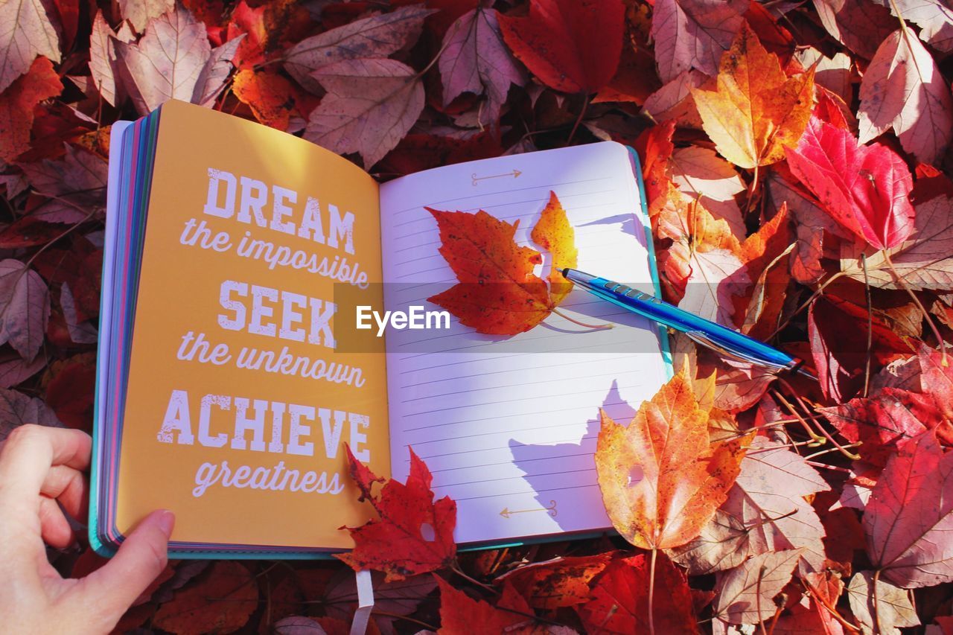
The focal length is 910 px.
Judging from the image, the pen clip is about 5 cm long.
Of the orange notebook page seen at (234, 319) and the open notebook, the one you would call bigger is the open notebook.
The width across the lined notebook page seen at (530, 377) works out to 14 cm.
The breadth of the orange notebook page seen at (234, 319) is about 12 cm.
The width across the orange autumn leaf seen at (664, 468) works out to 8 cm.
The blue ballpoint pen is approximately 1 cm in width.
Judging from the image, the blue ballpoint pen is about 13 cm long.
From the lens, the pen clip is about 44 cm away.
